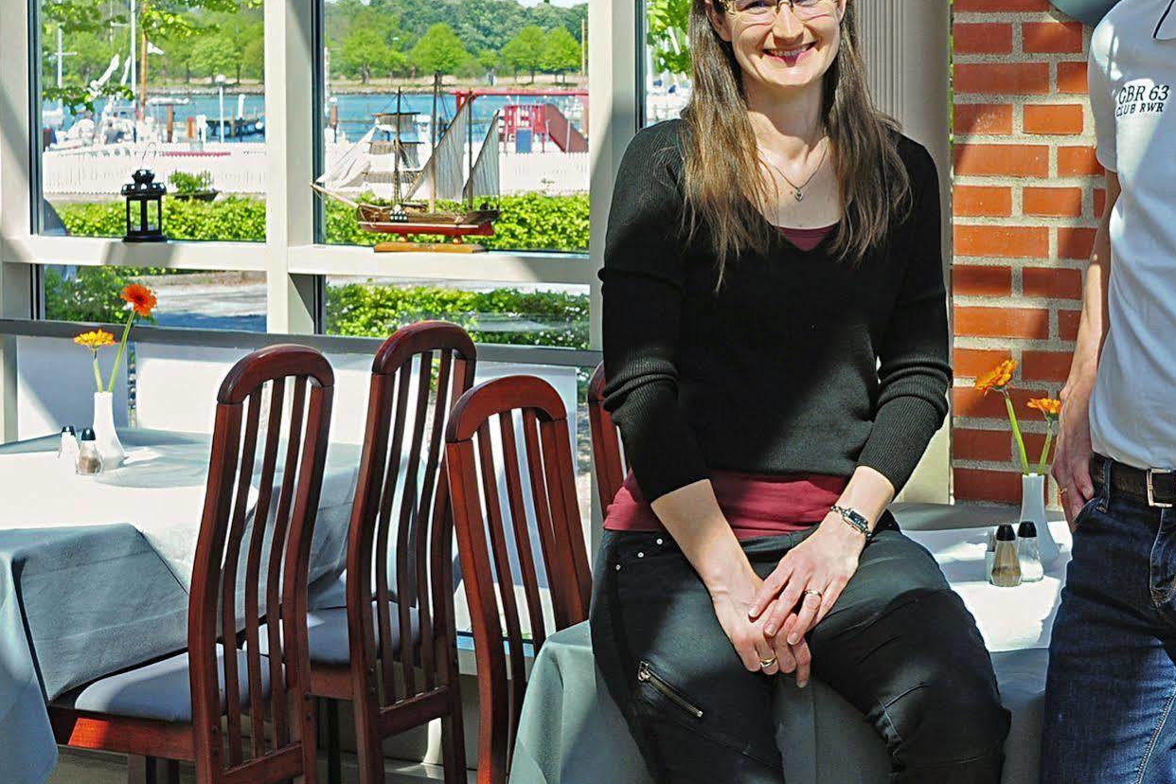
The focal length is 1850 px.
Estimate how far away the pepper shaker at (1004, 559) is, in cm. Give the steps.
Edges: (1005, 523), (1004, 587)
Real size ≈ 9.5 cm
Apparent size = √((1005 − 1004)² + (587 − 523)²) = 64 px
Distance from the camera = focal length × real size ÷ apparent size = 1850 × 9.5 ÷ 64 = 274.6 cm
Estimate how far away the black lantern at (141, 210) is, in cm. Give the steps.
Edges: (143, 168), (143, 242)
Real size ≈ 19.5 cm
Apparent size = 242 − 168 = 74 px
Distance from the camera = focal length × real size ÷ apparent size = 1850 × 19.5 ÷ 74 = 487.5 cm
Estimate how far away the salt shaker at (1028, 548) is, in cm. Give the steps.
Edges: (1022, 521), (1034, 581)
Real size ≈ 9.3 cm
Apparent size = √((1034 − 1022)² + (581 − 521)²) = 61 px
Distance from the camera = focal length × real size ÷ apparent size = 1850 × 9.3 ÷ 61 = 282.0 cm
